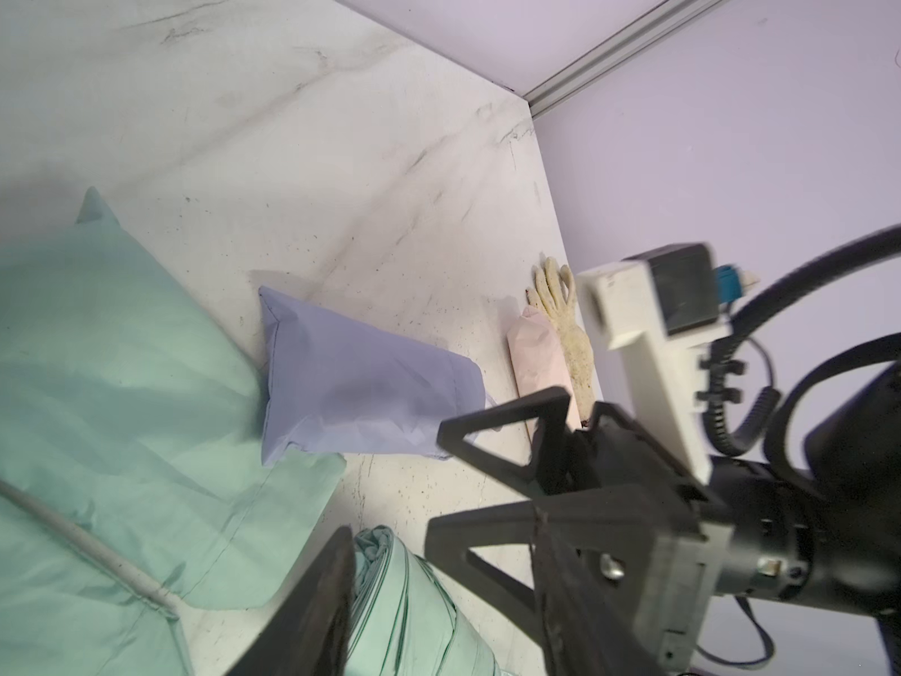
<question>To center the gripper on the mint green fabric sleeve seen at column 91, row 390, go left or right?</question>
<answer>Hmm, left.</answer>
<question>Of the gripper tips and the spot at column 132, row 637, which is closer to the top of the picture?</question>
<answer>The gripper tips are closer to the top edge than the spot at column 132, row 637.</answer>
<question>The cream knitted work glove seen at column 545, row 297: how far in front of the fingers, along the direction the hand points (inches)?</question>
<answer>Roughly 15.8 inches.</answer>
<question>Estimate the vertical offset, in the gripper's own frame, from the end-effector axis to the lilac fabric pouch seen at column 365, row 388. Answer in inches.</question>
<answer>The up/down offset of the lilac fabric pouch seen at column 365, row 388 from the tool axis, in the end effector's frame, is 1.8 inches down.</answer>
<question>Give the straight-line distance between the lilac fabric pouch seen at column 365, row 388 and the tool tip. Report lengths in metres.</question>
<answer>Around 0.150 metres to the lilac fabric pouch seen at column 365, row 388.</answer>
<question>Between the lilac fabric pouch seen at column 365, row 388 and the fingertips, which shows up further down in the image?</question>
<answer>In the image, the fingertips appear further down.</answer>
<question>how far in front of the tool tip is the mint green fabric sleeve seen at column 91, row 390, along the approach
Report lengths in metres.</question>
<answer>Around 0.067 metres to go.</answer>
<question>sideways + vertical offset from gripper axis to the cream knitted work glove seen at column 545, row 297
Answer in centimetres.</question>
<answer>In gripper coordinates, pointing the fingers straight at the cream knitted work glove seen at column 545, row 297 calls for a shift of 12.2 centimetres right and 9.8 centimetres down.</answer>
